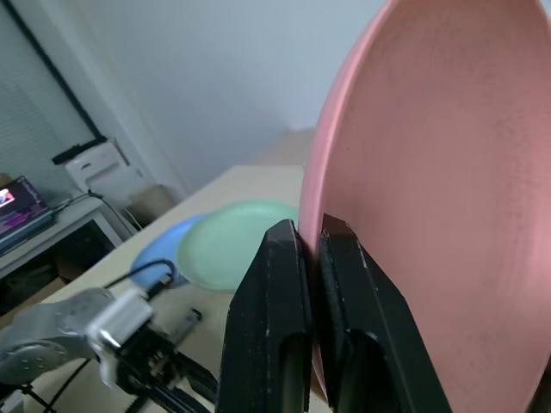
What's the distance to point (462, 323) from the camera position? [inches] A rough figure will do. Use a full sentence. The camera sees point (462, 323) at a depth of 6 inches.
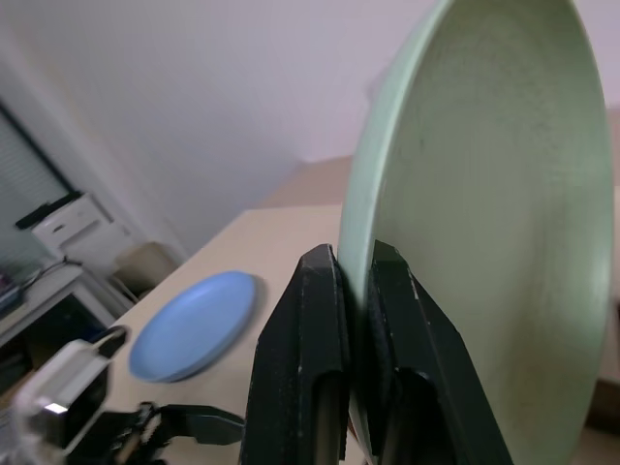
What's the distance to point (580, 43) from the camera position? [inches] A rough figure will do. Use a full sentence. The camera sees point (580, 43) at a depth of 6 inches.
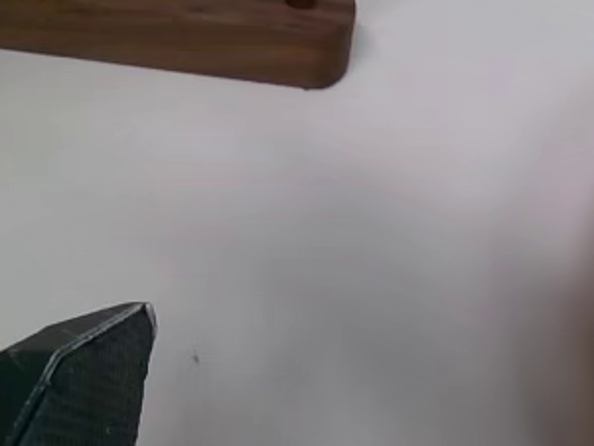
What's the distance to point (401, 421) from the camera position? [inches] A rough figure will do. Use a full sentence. The camera sees point (401, 421) at a depth of 6 inches.
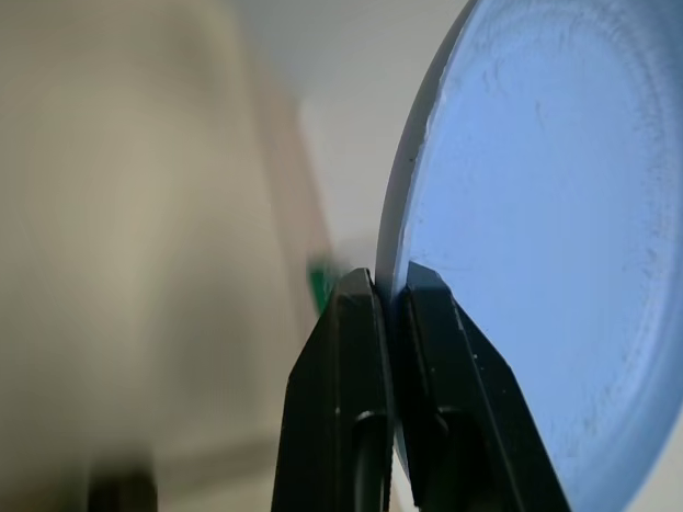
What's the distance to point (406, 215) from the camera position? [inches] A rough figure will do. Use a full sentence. The camera sees point (406, 215) at a depth of 3 inches.
